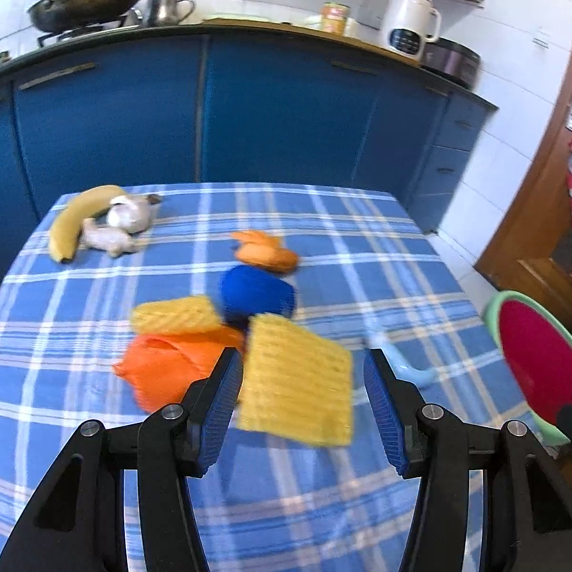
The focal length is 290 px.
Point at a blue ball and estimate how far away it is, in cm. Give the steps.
Pixel: (250, 291)
Opposite edges: (221, 299), (294, 289)
Size in pixels = √((294 − 221)² + (299 − 289)²) = 74 px
Physical size ≈ 6.1 cm
Distance = focal length × physical size ÷ size in pixels = 290 × 6.1 ÷ 74 = 23.9 cm
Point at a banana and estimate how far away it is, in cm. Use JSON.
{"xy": [91, 203], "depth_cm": 28.4}
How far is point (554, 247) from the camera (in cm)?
94.6
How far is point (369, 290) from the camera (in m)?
0.295
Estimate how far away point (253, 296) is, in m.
0.221
